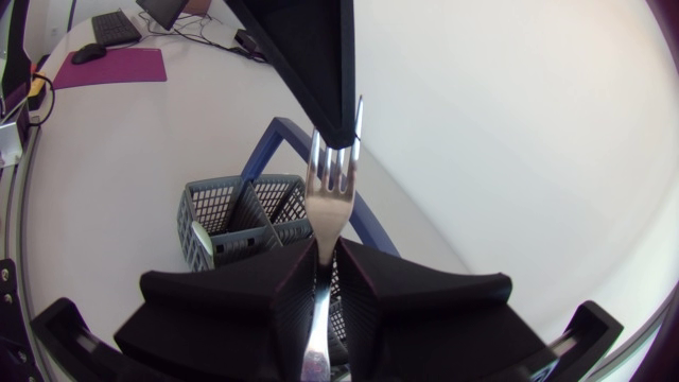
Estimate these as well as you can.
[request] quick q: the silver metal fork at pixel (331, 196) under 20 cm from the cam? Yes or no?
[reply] Yes.
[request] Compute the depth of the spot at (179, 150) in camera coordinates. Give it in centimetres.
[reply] 37.3 cm.
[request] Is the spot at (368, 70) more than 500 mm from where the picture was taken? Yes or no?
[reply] Yes.
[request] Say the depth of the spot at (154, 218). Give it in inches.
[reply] 10.5 in.
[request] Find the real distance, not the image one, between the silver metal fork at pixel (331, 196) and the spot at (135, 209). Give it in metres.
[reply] 0.312 m.
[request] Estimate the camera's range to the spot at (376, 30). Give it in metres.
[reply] 0.710 m.
